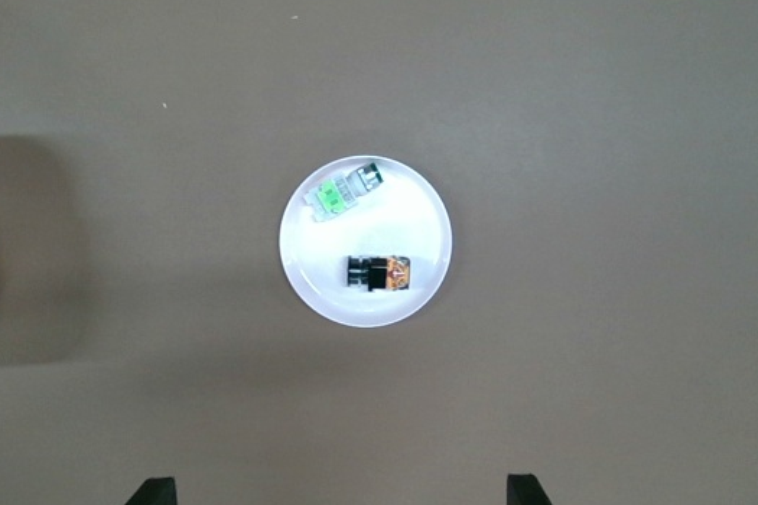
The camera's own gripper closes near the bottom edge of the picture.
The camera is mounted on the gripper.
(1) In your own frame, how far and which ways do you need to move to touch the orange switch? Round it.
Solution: Move the gripper 2 cm to the right, 2 cm up and 44 cm forward.
